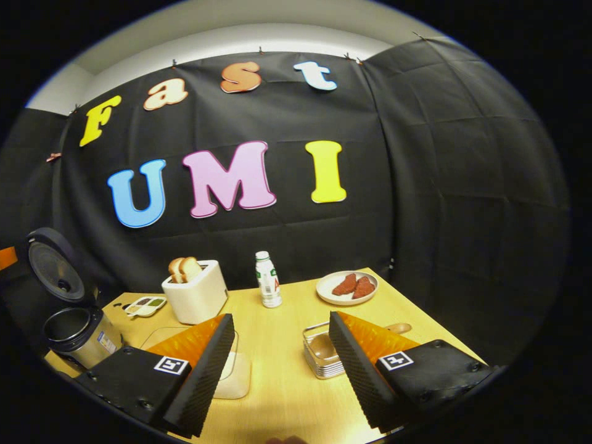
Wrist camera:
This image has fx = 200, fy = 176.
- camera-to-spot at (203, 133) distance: 0.734 meters
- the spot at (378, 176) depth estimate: 0.945 meters
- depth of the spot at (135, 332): 0.369 meters
